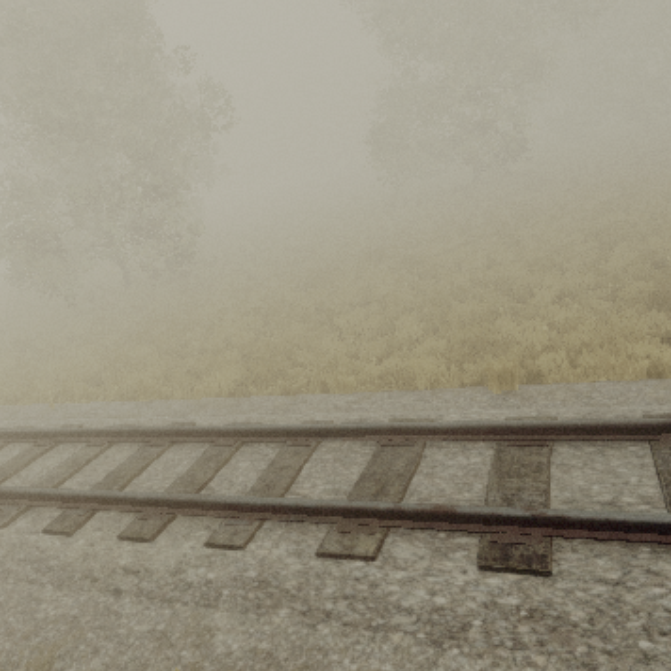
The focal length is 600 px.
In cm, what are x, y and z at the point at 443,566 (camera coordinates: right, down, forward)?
(86, 185, 489)

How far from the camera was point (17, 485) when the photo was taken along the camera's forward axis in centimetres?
789

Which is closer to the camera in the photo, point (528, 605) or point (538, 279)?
point (528, 605)

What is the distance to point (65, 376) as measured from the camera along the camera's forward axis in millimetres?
13042

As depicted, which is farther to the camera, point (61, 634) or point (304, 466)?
point (304, 466)

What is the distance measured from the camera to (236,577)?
5.29 metres

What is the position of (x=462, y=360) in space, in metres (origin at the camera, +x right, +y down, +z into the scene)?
(2.06, 0.42, 9.93)

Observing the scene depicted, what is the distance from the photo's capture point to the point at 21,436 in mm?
9240

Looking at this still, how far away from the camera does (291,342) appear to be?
1248cm

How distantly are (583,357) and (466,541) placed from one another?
4.80 metres

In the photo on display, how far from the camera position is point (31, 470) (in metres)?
8.26

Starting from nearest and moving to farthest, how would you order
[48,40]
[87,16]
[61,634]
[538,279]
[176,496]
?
[61,634], [176,496], [538,279], [48,40], [87,16]

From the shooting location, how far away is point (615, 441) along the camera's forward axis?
241 inches

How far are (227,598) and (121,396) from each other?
7.46m

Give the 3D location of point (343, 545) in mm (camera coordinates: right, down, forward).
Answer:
(67, 1840, 5291)

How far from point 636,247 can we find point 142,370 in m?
11.5

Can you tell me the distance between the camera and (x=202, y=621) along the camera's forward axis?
16.5 ft

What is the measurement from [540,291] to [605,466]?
7.09 meters

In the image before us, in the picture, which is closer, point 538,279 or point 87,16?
point 538,279

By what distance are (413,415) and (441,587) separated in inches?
119

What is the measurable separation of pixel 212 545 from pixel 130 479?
2.12 m

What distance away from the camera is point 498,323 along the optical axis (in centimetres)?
1100

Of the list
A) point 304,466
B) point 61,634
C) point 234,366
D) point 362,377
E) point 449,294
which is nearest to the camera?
point 61,634
